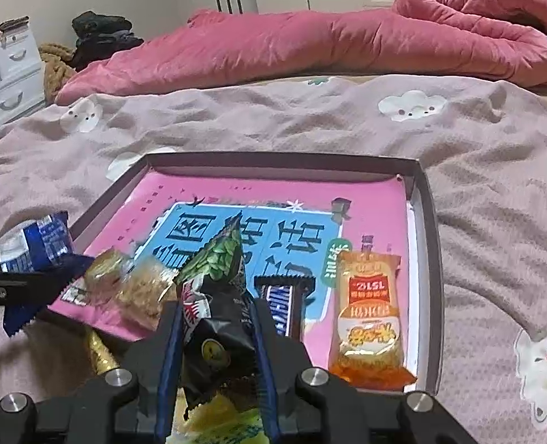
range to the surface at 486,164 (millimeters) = 307
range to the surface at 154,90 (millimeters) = 671
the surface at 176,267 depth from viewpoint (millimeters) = 271
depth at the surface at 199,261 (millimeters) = 126
